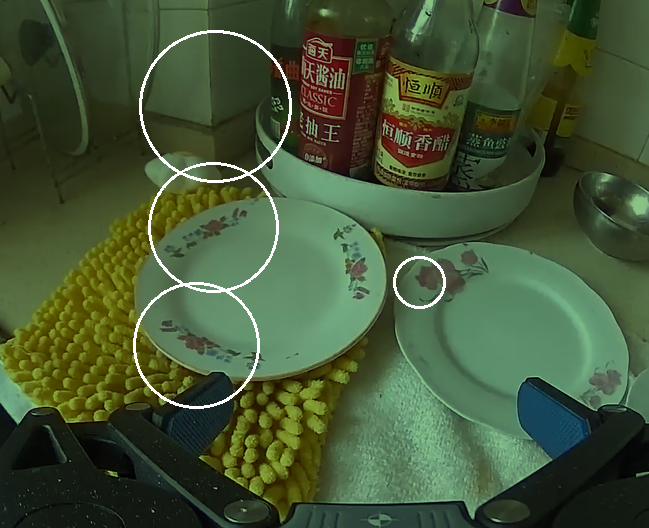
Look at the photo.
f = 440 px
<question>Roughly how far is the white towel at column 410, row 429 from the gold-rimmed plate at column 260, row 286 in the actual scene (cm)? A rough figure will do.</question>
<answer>around 14 centimetres</answer>
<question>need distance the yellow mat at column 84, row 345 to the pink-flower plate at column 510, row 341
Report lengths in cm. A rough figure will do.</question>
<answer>around 28 centimetres</answer>
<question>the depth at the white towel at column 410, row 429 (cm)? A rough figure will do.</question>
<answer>around 23 centimetres</answer>
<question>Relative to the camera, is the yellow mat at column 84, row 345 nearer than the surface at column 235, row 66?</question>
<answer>yes</answer>
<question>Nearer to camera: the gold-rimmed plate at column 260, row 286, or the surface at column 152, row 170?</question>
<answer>the gold-rimmed plate at column 260, row 286</answer>
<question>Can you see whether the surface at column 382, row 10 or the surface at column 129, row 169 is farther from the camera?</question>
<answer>the surface at column 129, row 169</answer>
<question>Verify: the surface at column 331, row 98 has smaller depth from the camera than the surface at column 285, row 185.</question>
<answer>yes</answer>
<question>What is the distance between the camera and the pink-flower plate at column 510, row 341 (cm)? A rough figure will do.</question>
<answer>around 28 centimetres</answer>
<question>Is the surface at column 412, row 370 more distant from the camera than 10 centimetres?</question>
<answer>yes</answer>
